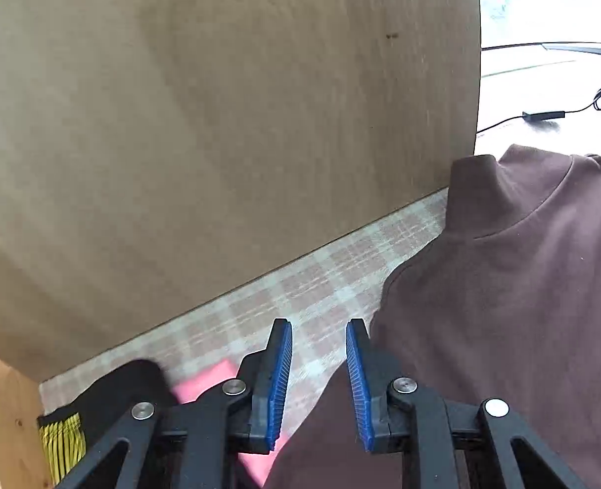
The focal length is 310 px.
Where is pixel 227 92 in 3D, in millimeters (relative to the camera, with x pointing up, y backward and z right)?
(102, -185, -50)

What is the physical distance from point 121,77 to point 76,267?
176 mm

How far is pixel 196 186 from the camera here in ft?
0.75

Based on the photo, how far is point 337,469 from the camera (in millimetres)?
243

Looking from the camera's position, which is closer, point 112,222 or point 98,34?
point 98,34

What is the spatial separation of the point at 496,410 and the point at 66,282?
0.33 meters

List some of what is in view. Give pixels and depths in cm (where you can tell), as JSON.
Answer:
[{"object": "high-necked sweater", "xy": [546, 308]}, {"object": "tall wooden panel", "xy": [200, 110], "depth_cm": 18.6}]

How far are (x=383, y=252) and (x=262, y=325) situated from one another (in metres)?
0.17

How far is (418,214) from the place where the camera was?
369 millimetres

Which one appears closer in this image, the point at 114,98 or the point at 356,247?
the point at 114,98

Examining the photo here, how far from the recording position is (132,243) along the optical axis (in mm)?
241

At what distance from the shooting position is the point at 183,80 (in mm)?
165

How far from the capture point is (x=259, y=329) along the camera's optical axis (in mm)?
342

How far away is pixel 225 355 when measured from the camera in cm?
33.2

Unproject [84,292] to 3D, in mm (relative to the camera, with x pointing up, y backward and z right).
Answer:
(-48, -252, -221)

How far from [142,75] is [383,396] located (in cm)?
20.5

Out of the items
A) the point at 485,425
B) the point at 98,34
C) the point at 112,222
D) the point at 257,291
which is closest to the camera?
the point at 485,425

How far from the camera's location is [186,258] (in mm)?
284
